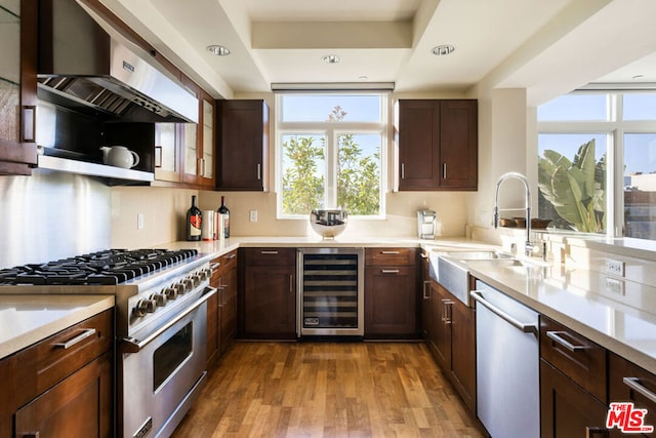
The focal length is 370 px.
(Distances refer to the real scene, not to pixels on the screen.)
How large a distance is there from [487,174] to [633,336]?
8.27 feet

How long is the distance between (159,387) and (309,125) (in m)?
2.91

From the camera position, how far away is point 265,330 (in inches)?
128

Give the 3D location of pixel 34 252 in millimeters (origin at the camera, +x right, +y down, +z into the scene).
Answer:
(-1393, 160, 1748)

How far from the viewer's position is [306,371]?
2697 mm

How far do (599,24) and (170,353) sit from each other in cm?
285

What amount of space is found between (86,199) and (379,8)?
7.72 ft

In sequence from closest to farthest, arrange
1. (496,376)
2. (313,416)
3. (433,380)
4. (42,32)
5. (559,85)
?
(42,32), (496,376), (313,416), (433,380), (559,85)

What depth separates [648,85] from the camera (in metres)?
3.74

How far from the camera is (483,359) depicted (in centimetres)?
191

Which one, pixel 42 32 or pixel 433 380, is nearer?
pixel 42 32

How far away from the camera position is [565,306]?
1.28 m

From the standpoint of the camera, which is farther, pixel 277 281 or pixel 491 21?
pixel 277 281

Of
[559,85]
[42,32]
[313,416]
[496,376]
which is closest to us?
[42,32]

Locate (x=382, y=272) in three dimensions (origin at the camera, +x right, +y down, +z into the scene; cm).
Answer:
(48, 47, 325)

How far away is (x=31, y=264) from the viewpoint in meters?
1.71

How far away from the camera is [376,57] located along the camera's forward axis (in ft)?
10.0

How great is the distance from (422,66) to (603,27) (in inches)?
50.3

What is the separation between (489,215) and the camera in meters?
3.30

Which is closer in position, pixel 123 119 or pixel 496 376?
pixel 496 376

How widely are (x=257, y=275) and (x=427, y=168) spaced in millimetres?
1874

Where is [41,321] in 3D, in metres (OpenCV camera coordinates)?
(-0.83, 0.30, 1.07)

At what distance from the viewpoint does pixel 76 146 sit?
6.54 feet
